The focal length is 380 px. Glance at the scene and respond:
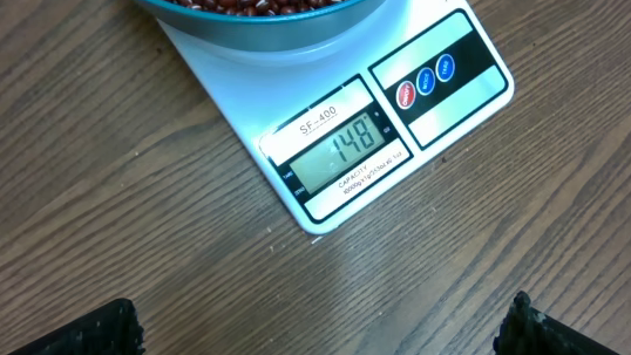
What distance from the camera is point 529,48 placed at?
9.50 inches

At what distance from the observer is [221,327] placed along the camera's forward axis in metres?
0.212

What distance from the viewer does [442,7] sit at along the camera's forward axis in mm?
218

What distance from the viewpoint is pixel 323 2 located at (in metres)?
0.219

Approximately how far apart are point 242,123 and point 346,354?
0.142m

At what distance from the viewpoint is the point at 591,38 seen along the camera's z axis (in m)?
0.245

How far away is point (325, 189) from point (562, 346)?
0.475 ft

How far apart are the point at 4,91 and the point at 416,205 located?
0.809 ft

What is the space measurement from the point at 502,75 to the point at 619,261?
139 mm

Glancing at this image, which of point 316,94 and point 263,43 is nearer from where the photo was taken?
point 263,43

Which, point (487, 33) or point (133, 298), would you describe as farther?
point (487, 33)

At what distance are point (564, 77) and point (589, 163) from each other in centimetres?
5.7

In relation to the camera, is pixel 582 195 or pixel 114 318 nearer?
pixel 114 318

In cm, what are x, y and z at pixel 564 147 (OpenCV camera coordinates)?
(15.8, -1.9, 23.5)

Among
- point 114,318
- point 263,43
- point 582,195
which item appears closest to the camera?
point 114,318

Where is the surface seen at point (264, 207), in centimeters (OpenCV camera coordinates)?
(-2.9, 1.8, 22.1)

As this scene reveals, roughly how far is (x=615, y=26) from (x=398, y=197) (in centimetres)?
18.8

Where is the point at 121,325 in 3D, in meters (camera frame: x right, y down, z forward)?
(-0.045, 0.034, 0.088)

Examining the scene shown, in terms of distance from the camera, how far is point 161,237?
216 millimetres

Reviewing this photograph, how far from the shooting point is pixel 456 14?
21.8cm

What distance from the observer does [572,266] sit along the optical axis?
0.226 metres

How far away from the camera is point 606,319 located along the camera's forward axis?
22.4 centimetres

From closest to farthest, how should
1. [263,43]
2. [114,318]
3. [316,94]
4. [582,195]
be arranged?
[114,318] < [263,43] < [316,94] < [582,195]
